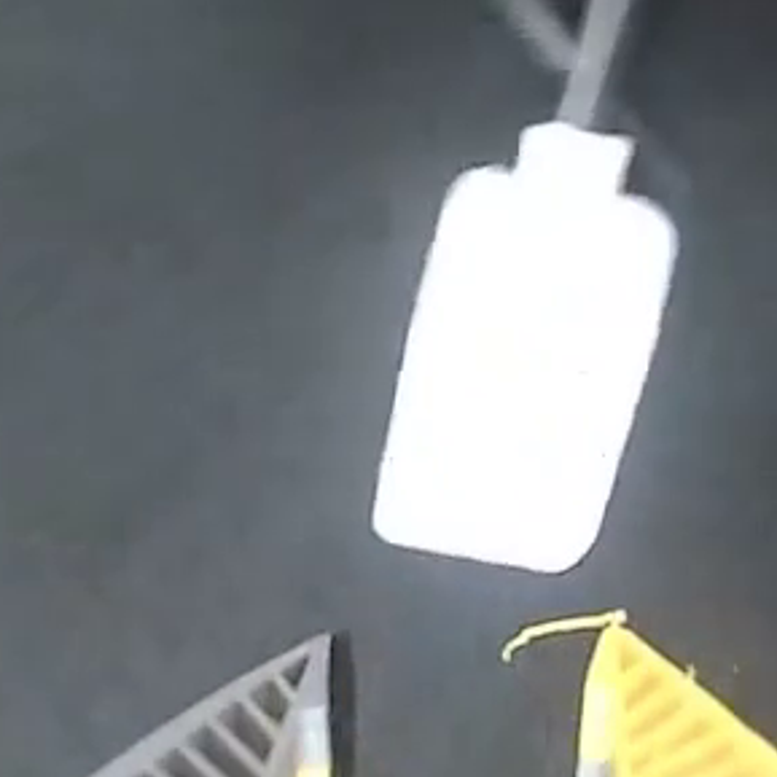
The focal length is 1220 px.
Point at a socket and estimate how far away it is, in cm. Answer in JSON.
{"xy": [525, 377], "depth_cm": 17.4}
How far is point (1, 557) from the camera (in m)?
0.195
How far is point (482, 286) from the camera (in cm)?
17.1
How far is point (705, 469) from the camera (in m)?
0.188
